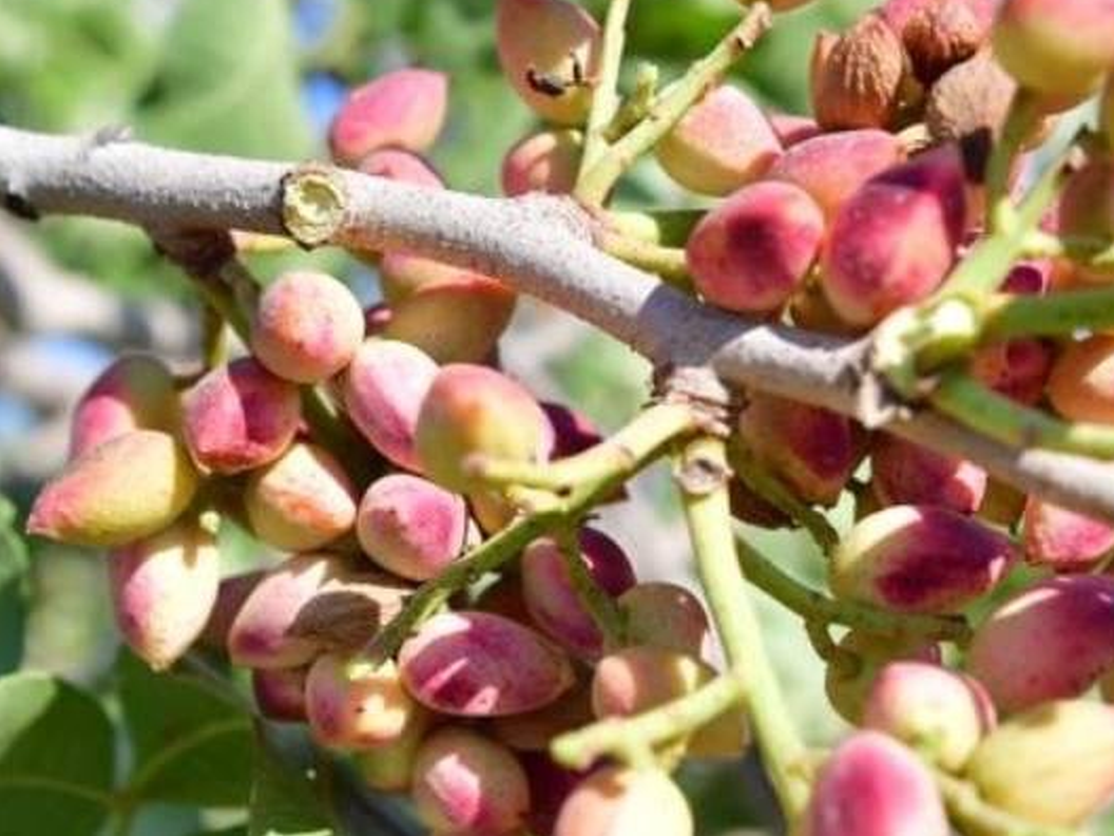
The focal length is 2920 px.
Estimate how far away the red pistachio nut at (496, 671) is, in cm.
33.6
